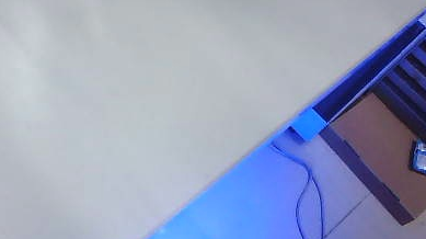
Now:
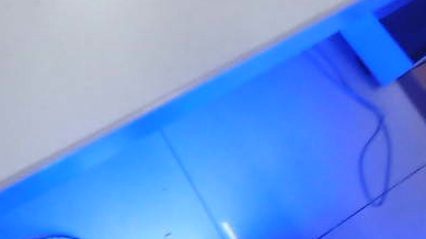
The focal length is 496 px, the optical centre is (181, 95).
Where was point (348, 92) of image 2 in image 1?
[278, 151]
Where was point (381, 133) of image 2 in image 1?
[312, 183]
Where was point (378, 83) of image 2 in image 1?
[303, 139]
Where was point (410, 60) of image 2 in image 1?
[326, 120]
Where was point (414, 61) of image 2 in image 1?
[329, 118]
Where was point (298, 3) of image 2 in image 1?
[139, 224]
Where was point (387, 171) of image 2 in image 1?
[321, 219]
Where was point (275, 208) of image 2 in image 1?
out of view
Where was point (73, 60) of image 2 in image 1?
out of view
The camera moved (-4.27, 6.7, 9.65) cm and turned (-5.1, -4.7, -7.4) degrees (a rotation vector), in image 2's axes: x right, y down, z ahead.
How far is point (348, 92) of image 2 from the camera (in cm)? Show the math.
Same point in image 1: (278, 151)
Lens distortion: small
With the camera's turn undone = (278, 151) rotated by (5.1, 4.7, 7.4) degrees = (315, 122)
Disparity in x = 315 − 348 = -33 px
Pixels from centre = 315 − 181 = 134 px
Depth = (focal length × move right − pixels from centre × move ahead) ÷ disparity = (496 × (-4.27) − 134 × 9.65) ÷ (-33) = (-2117.92 − 1293.1) ÷ (-33) = -3411.02 ÷ (-33) = 103.4 cm
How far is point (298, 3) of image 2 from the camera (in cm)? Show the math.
Same point in image 1: (139, 224)
Lens distortion: small
With the camera's turn undone = (139, 224) rotated by (5.1, 4.7, 7.4) degrees = (167, 174)
Disparity in y = 174 − 3 = 171 px
Pixels from centre = 174 − 95 = 79 px
Depth = (focal length × move down − pixels from centre × move ahead) ÷ disparity = (496 × 6.7 − 79 × 9.65) ÷ 171 = (3323.2 − 762.35) ÷ 171 = 2560.85 ÷ 171 = 15.0 cm
